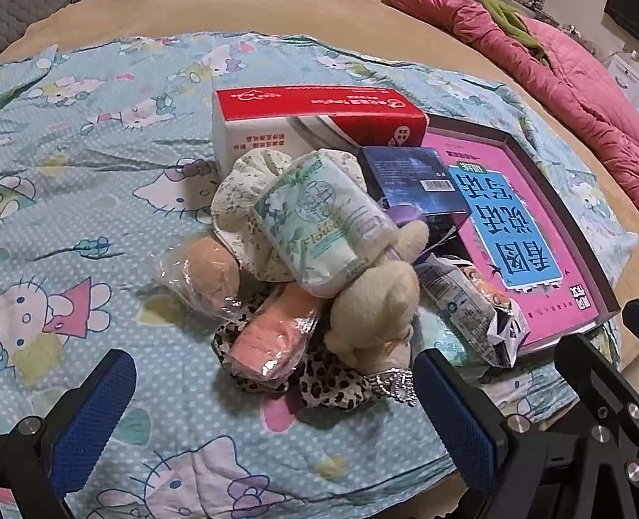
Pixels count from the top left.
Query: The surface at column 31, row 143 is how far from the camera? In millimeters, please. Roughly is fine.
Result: 250 millimetres
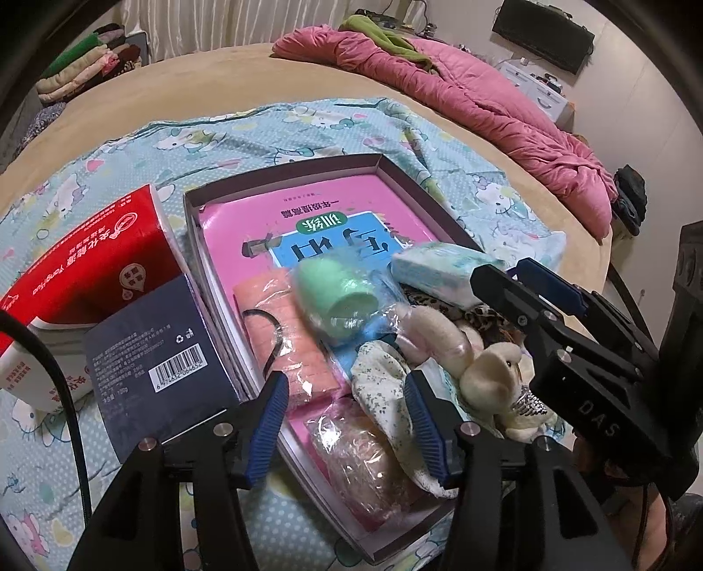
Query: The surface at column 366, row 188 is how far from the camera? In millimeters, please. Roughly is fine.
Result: 277 millimetres
